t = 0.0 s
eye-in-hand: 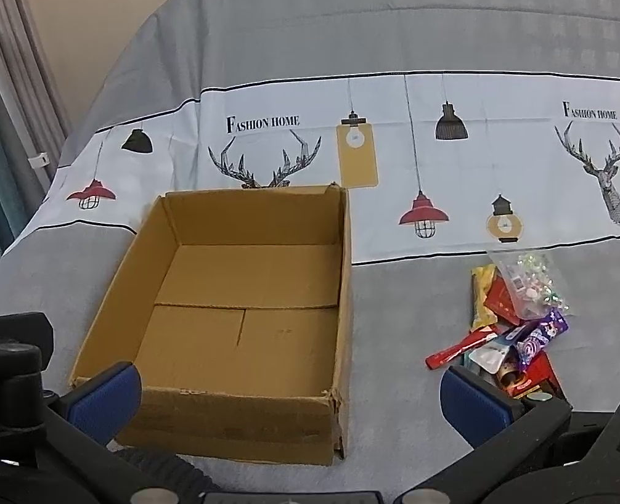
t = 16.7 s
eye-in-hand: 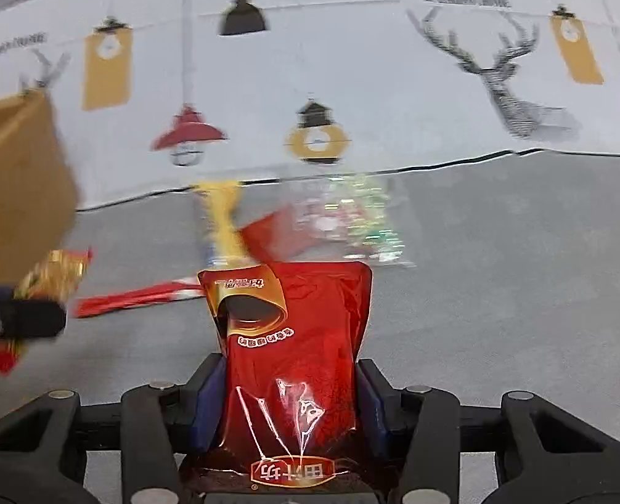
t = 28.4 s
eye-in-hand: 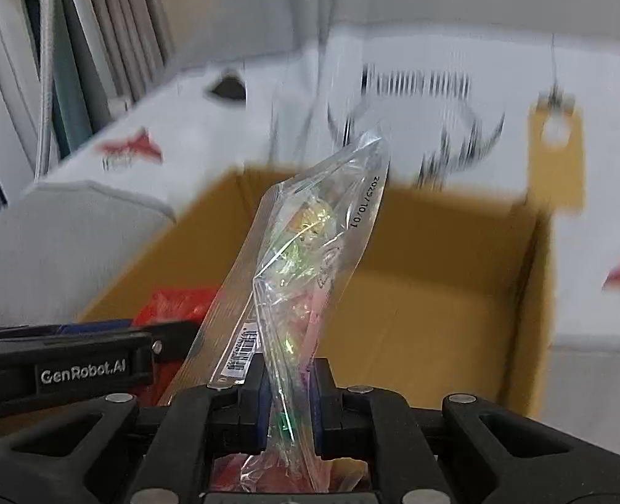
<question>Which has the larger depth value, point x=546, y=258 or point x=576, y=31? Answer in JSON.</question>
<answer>{"value": "point x=576, y=31"}</answer>
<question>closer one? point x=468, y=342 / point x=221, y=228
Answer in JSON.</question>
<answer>{"value": "point x=468, y=342"}</answer>
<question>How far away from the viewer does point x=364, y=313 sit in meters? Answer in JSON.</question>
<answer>{"value_m": 0.400}</answer>
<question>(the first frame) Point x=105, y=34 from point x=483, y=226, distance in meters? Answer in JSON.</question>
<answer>{"value_m": 0.981}</answer>
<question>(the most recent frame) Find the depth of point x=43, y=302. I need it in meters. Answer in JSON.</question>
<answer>{"value_m": 0.298}</answer>
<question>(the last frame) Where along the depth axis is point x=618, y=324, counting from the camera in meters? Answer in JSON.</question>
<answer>{"value_m": 0.357}</answer>
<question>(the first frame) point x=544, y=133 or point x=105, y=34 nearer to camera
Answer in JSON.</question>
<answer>{"value": "point x=544, y=133"}</answer>
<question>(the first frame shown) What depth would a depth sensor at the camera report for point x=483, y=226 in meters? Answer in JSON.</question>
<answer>{"value_m": 0.715}</answer>
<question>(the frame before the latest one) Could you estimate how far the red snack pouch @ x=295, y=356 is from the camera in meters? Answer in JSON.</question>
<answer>{"value_m": 0.129}</answer>
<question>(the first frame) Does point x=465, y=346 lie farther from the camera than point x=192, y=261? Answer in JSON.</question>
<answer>{"value": false}</answer>
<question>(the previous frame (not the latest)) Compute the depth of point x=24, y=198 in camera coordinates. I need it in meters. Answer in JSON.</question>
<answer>{"value_m": 0.334}</answer>
